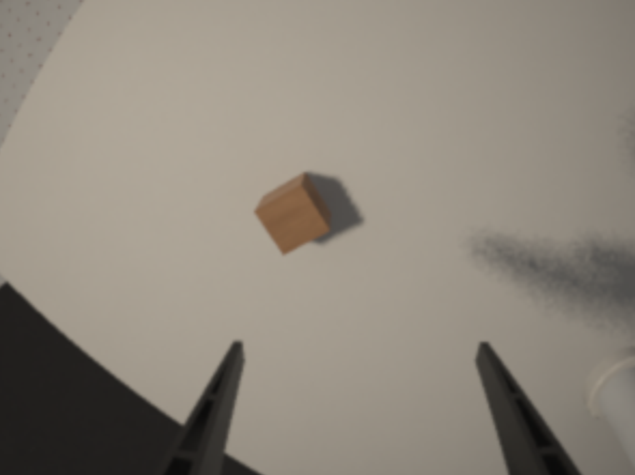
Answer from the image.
* **farther of the cube at 293,213 and the surface at 410,304:** surface at 410,304
* **shallower of the surface at 280,233 and the surface at 151,347:** surface at 280,233
* **the surface at 603,355 distance from lens (m):** 0.370
* **the surface at 283,35 z-depth (m):** 0.280
